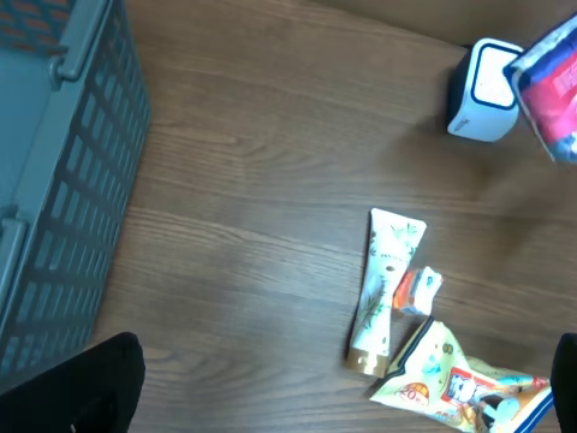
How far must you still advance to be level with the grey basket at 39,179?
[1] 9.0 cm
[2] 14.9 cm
2

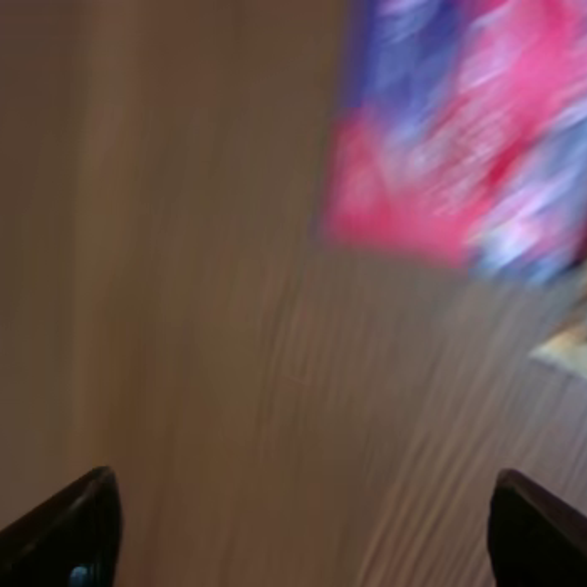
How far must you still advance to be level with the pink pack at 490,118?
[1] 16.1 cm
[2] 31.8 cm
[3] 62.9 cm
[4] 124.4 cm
1

